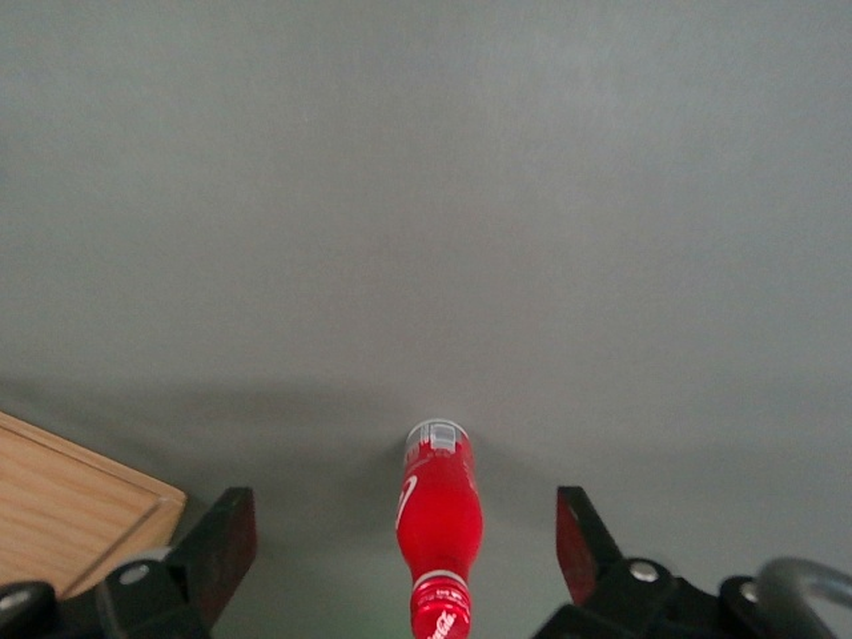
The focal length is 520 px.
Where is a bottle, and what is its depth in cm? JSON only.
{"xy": [439, 513], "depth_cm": 28.1}
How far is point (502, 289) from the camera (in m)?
0.39
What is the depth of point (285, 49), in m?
0.35
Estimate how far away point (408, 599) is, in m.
0.43
